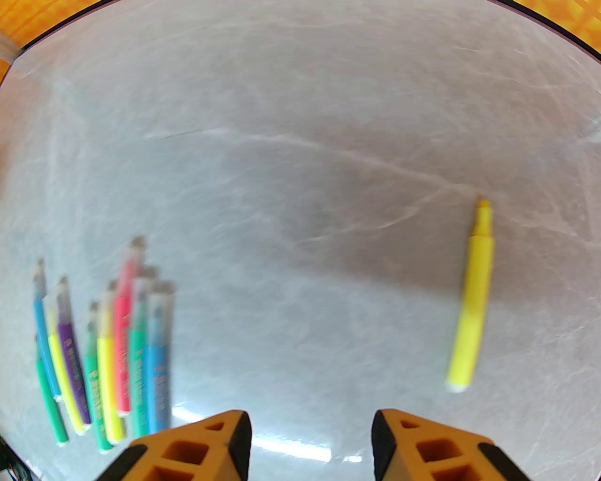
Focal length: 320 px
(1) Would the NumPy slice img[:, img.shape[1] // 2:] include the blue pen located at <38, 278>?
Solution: no
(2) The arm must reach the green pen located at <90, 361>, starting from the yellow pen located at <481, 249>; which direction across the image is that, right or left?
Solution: left
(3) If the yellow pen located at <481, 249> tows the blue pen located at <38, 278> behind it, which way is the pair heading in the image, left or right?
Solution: right
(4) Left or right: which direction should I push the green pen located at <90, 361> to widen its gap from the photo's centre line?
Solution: left
